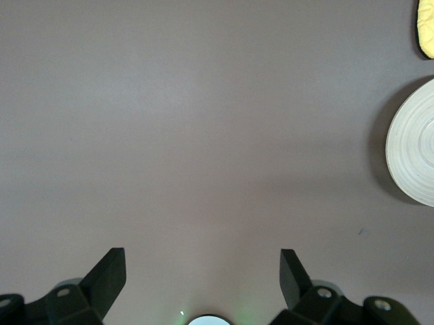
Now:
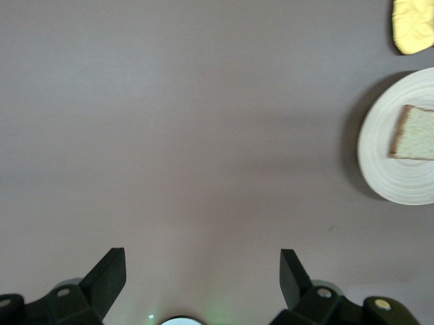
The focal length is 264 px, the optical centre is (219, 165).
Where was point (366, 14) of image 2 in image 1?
[390, 22]
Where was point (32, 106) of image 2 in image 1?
[86, 112]
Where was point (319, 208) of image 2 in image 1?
[348, 210]
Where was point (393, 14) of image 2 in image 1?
[418, 21]
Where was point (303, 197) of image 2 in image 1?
[331, 199]
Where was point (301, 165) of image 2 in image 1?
[328, 167]
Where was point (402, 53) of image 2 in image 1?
[429, 58]
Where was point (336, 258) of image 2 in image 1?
[367, 264]
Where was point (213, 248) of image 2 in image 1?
[242, 248]
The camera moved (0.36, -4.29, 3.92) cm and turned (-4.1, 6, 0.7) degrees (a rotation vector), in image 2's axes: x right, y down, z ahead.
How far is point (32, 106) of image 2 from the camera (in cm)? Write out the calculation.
Match in image 1: (86, 112)
Lens distortion: small
Corrected for the turn = (86, 112) rotated by (4.1, -6, -0.7) degrees = (46, 90)
Shift in y = 90 - 106 = -16 px
Pixels from centre = 90 - 165 = -75 px
Depth = (focal length * move down - pixels from centre * move ahead) / shift = (264 * (-4.29) - (-75) * 3.92) / (-16) = (-1132.56 - (-294)) / (-16) = -838.56 / (-16) = 52.4 cm
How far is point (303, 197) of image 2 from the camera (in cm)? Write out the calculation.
Match in image 1: (331, 199)
Lens distortion: small
Corrected for the turn = (331, 199) rotated by (4.1, -6, -0.7) degrees = (299, 178)
Shift in y = 178 - 197 = -19 px
Pixels from centre = 178 - 165 = 13 px
Depth = (focal length * move down - pixels from centre * move ahead) / shift = (264 * (-4.29) - 13 * 3.92) / (-19) = (-1132.56 - 50.96) / (-19) = -1183.52 / (-19) = 62.3 cm
